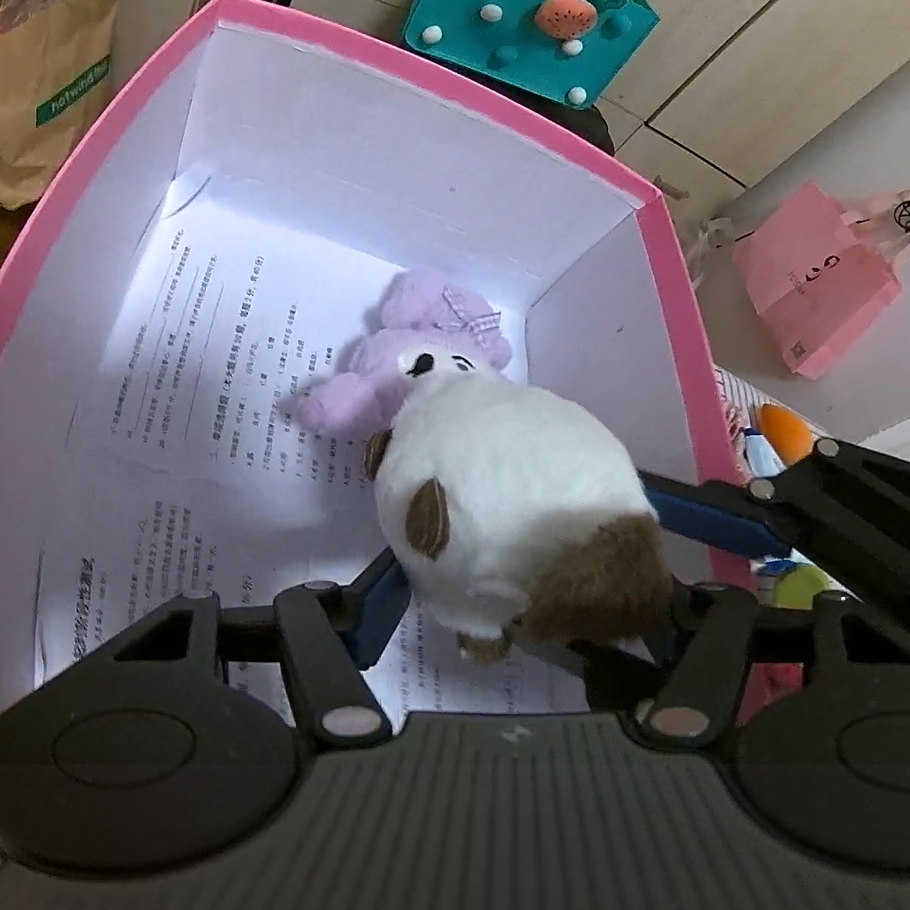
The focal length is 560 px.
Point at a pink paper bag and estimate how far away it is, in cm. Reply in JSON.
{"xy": [819, 266], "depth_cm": 89.4}
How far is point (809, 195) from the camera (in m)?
0.910
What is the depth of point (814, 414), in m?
0.939
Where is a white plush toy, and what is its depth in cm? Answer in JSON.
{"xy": [515, 512], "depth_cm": 12.6}
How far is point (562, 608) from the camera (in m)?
0.115
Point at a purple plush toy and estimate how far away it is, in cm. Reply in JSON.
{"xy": [437, 323], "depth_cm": 22.8}
